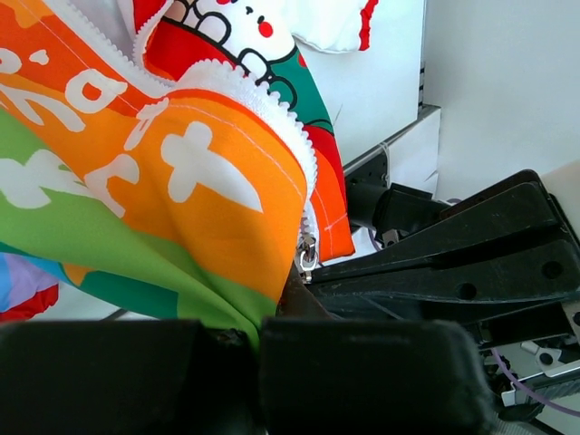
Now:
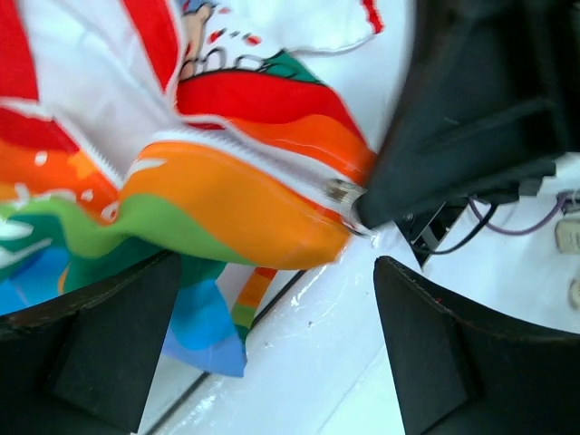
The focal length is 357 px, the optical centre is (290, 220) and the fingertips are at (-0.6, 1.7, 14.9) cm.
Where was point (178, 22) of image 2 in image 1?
out of view
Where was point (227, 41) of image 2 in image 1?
[239, 14]
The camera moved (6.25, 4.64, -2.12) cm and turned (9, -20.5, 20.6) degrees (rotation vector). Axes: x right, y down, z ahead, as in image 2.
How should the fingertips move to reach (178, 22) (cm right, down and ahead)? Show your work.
Same point in image 1: out of view, so can't triangulate
Depth by eye ≈ 30.9 cm
Right of the camera ≈ -9.7 cm
Down from the camera ≈ -17.4 cm
Offset = (right, down, depth) - fingertips = (-9.7, -17.4, 30.9) - (-0.6, 1.7, 14.9) = (-9.1, -19.1, 16.0) cm
Between the fingers? no
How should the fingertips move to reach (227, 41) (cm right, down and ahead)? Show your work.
Same point in image 1: (239, 14)
Lens distortion: small
Corrected for the turn = (239, 14) rotated by (-9, 20.5, -20.6) degrees = (310, 91)
Disparity in x = 310 - 227 = 83 px
Pixels from centre = 310 - 290 = 20 px
Depth = (focal length · move right - pixels from centre · move ahead) / disparity = (357 · 6.25 - 20 · (-2.12)) / 83 = (2231.25 - (-42.4)) / 83 = 2273.65 / 83 = 27.4 cm
Right of the camera ≈ -4.9 cm
Down from the camera ≈ -14.0 cm
Offset = (right, down, depth) - fingertips = (-4.9, -14.0, 27.4) - (-0.6, 1.7, 14.9) = (-4.3, -15.7, 12.5) cm
Between the fingers? no
